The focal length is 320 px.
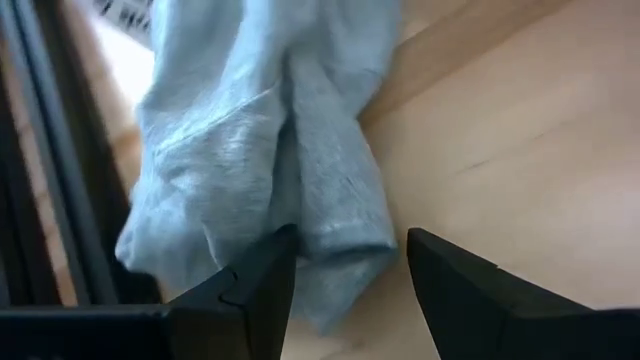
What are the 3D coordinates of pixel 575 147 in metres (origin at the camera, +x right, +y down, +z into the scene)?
(0.088, -0.012, 0.112)

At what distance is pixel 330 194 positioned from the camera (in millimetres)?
105

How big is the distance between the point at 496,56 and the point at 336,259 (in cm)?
9.7

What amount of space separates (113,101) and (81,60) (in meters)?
0.035

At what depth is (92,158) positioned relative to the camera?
156 millimetres

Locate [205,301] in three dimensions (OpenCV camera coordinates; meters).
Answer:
(-0.022, 0.022, 0.060)

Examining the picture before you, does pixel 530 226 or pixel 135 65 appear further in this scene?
pixel 135 65

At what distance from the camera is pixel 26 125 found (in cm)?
18.2

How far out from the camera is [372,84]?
0.126m

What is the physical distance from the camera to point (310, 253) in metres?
0.108

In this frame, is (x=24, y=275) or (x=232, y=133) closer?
(x=232, y=133)

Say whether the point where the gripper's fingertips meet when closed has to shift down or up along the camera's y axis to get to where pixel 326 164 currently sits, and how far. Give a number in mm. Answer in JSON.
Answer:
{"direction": "up", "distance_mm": 25}

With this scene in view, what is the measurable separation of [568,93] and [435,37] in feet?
0.172

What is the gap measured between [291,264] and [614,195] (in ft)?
0.358

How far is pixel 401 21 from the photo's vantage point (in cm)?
13.4

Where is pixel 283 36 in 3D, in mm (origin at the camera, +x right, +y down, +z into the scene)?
(-13, -49, 107)

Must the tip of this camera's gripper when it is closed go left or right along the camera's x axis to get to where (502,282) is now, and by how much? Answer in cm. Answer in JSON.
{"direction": "right", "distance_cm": 2.7}

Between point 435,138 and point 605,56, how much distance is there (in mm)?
63

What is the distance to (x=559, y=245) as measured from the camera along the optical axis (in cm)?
10.9

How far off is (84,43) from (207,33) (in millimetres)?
116

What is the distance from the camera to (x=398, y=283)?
0.122 meters

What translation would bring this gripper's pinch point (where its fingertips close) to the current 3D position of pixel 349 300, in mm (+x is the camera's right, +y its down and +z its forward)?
(-1, 21, 1)

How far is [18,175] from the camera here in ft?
0.576

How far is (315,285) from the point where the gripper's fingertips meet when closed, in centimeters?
2.1

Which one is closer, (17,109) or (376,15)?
(376,15)
